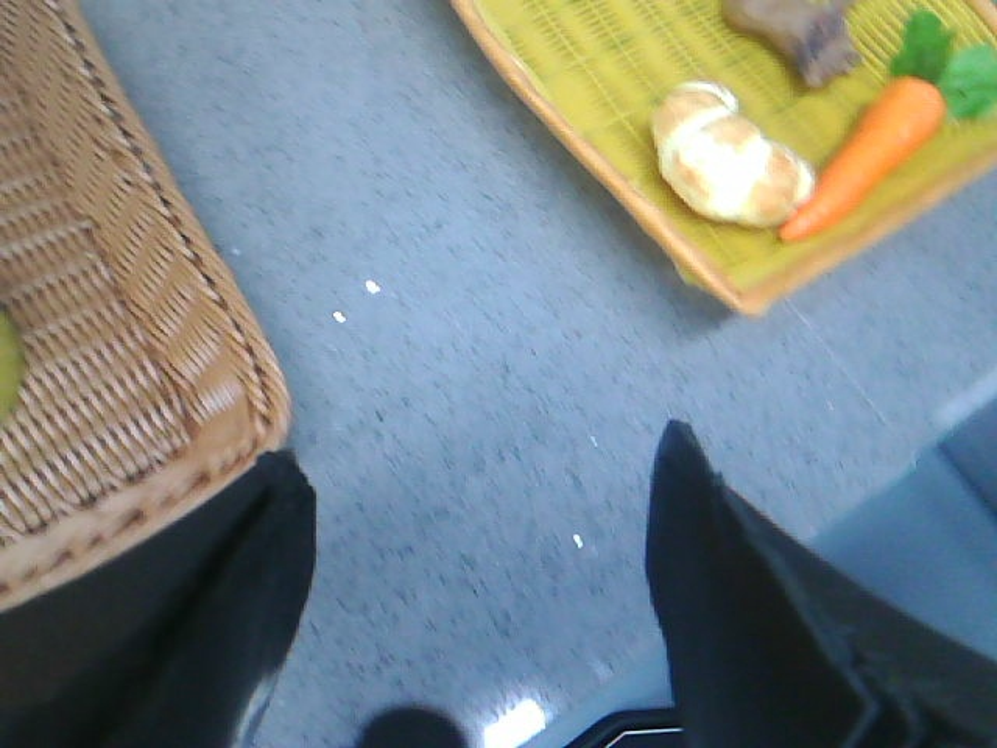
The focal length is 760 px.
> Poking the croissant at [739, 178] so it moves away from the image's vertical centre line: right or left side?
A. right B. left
B
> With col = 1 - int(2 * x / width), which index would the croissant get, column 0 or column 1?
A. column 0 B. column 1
A
